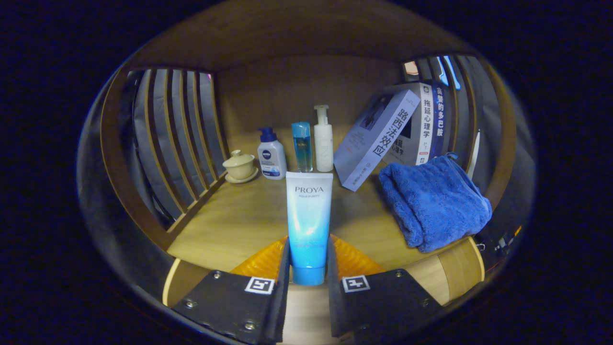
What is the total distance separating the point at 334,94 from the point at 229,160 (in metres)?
0.325

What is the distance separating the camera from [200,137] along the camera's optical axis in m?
0.292

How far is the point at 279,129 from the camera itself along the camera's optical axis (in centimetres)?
39.3

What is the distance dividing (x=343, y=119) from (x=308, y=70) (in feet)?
0.590

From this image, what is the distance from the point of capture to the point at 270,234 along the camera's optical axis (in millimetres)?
207

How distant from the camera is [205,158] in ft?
1.042

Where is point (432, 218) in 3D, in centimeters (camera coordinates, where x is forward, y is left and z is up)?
(13.8, -14.5, -5.4)

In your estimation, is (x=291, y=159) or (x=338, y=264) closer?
(x=338, y=264)

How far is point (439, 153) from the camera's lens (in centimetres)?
24.3

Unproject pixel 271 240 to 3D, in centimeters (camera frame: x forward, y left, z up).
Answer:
(19.5, 5.1, -9.7)

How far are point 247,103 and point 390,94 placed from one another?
353mm

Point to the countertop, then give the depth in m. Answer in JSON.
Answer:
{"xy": [230, 225], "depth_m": 0.223}

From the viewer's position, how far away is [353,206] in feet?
0.826

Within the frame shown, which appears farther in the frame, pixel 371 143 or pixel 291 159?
pixel 291 159

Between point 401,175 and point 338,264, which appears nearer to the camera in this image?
point 338,264

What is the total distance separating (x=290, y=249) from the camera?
122 mm

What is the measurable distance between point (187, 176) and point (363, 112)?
442 millimetres

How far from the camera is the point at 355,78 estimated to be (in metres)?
0.319

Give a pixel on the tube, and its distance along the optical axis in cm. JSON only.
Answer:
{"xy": [309, 225], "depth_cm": 12.1}
